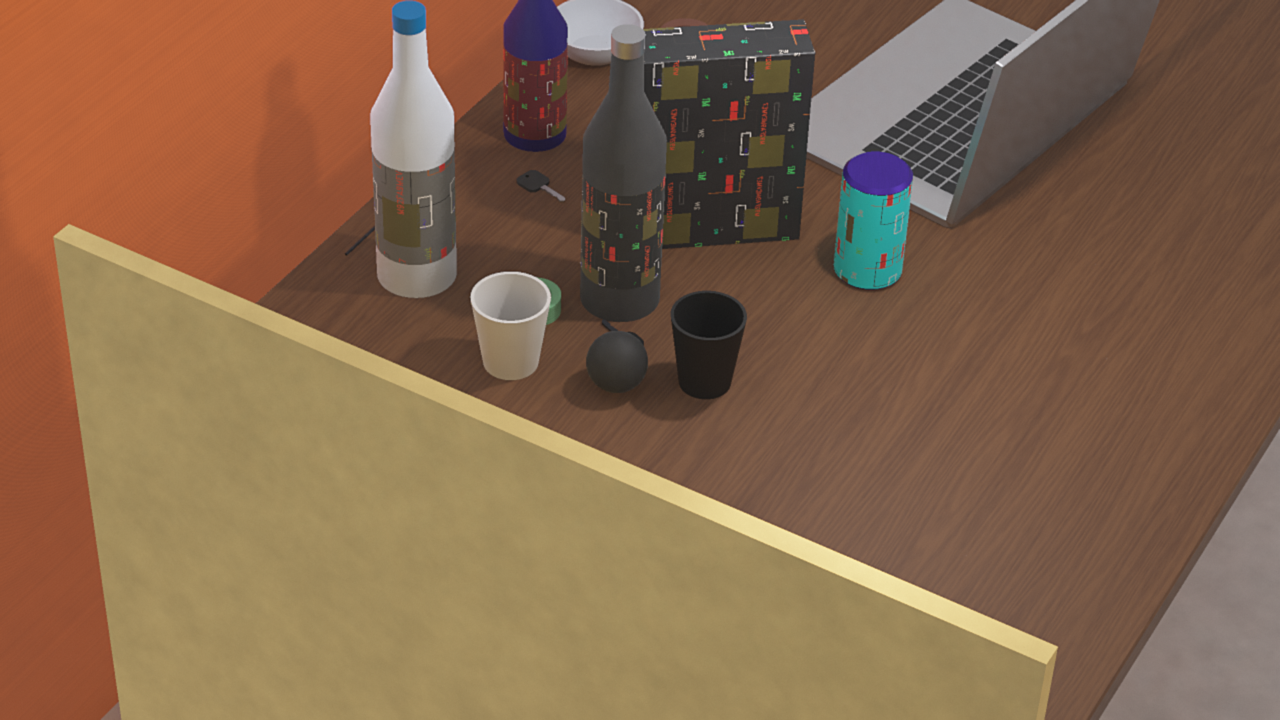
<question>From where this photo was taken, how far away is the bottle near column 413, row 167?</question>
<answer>8.3 ft</answer>
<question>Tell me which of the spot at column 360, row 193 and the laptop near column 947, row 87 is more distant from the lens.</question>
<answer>the spot at column 360, row 193</answer>
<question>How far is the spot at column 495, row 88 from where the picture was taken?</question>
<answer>9.5 ft</answer>
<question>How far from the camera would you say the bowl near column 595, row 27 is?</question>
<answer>9.7 ft</answer>
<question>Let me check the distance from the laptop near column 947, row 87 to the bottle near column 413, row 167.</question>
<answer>2.1 ft</answer>
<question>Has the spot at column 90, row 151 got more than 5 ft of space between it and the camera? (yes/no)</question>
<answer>yes</answer>
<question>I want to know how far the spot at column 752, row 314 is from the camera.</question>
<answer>8.6 ft</answer>
